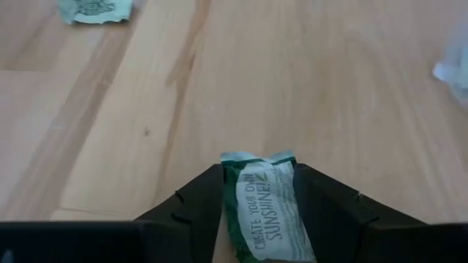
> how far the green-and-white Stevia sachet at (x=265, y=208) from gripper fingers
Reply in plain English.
The Euclidean distance from the gripper fingertips to the green-and-white Stevia sachet at (x=265, y=208) is 17 mm.
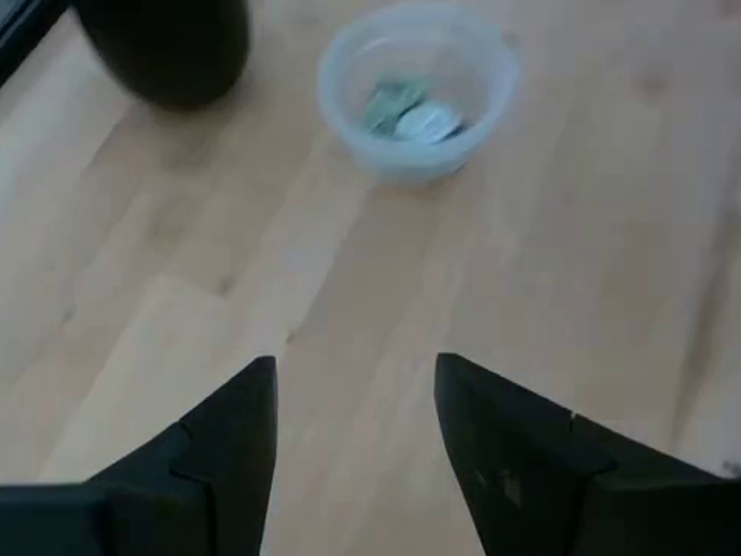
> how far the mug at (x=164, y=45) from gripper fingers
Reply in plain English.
The Euclidean distance from the gripper fingertips to the mug at (x=164, y=45) is 248 mm.
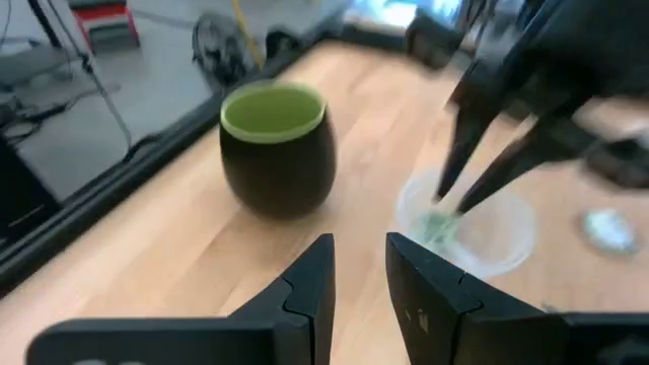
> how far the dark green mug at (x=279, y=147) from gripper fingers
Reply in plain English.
The Euclidean distance from the gripper fingertips to the dark green mug at (x=279, y=147) is 150 mm.
